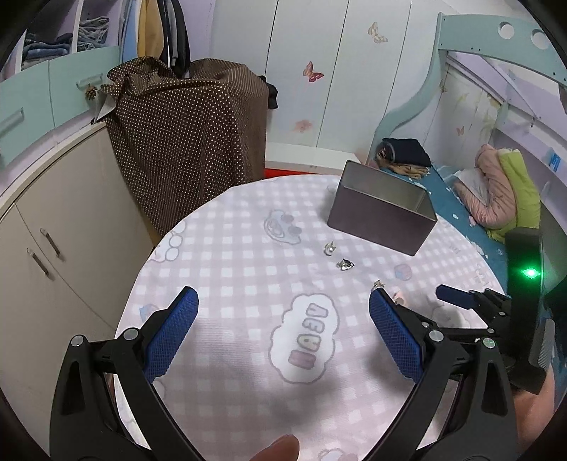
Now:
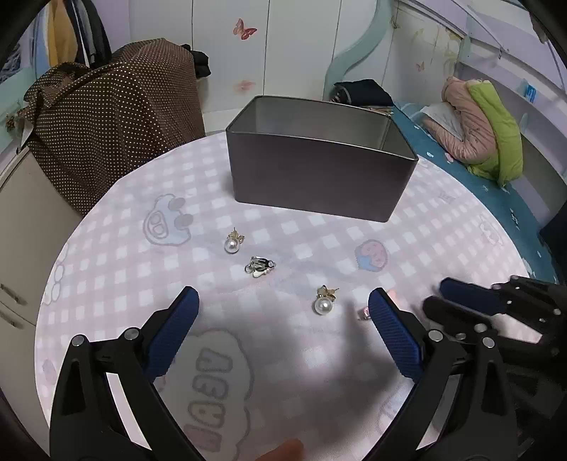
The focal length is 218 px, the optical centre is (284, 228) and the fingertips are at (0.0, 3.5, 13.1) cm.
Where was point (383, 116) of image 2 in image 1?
[422, 189]
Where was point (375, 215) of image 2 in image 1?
[407, 251]
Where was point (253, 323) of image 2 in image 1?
[340, 293]
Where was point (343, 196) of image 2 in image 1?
[391, 236]
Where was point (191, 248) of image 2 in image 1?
[302, 248]
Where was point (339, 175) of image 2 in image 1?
[392, 223]
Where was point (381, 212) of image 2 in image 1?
[410, 250]
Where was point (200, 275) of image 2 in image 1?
[309, 263]
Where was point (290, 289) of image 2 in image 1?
[360, 279]
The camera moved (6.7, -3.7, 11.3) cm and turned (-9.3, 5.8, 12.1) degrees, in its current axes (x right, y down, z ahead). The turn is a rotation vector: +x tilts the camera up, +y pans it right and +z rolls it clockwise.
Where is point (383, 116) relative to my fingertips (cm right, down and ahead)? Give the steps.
Match in image 1: (422, 189)
Lens distortion: too large to triangulate
Depth: about 18.9 cm
Right of the camera: about 10.4 cm
Down from the camera: about -11.7 cm
From the fingertips = (right, down, depth) - fingertips = (10.4, -11.7, 18.9) - (0.0, 3.5, 13.1) = (10.4, -15.2, 5.8) cm
Between the fingers? no
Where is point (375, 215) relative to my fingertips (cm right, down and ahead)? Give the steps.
Match in image 1: (407, 251)
Lens distortion: noticeable, but triangulation still works here
With the camera's turn undone = (407, 251) rotated by (9.3, -5.8, -12.1) degrees = (378, 193)
Shift in y = 193 - 215 = -22 px
Pixels from centre = 193 - 228 = -35 px
Depth = (focal length * move down - pixels from centre * move ahead) / shift = (218 * (-3.7) - (-35) * 11.3) / (-22) = (-806.6 - (-395.5)) / (-22) = -411.1 / (-22) = 18.7 cm
Right of the camera: about 8.4 cm
Down from the camera: about -1.1 cm
From the fingertips = (right, down, depth) - fingertips = (8.4, -1.1, 18.7) - (0.0, 3.5, 13.1) = (8.4, -4.6, 5.6) cm
Between the fingers? no
